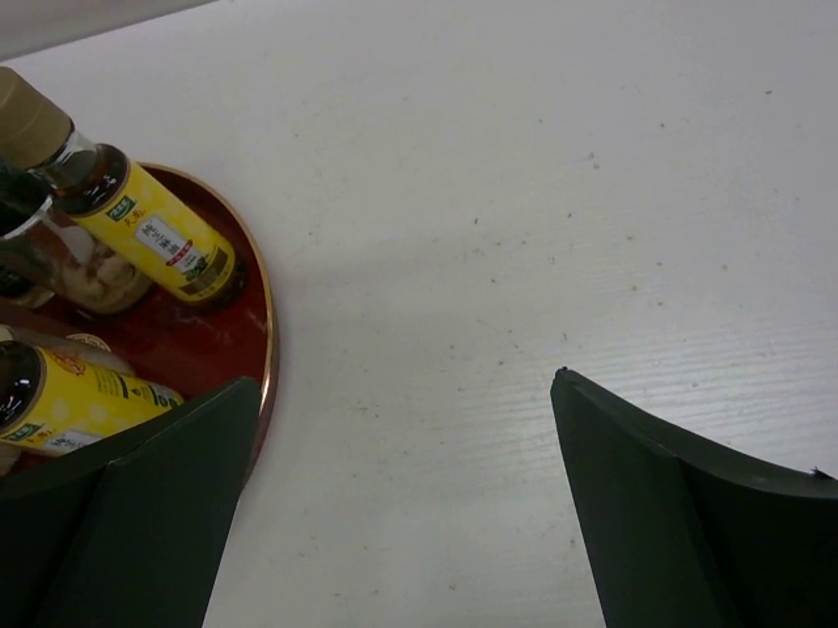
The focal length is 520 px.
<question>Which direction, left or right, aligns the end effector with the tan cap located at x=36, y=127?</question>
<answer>left</answer>
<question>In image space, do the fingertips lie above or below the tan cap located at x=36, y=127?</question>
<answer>below</answer>
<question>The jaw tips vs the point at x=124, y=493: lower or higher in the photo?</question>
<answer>higher</answer>
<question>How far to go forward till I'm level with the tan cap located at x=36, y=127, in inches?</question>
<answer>3.7</answer>
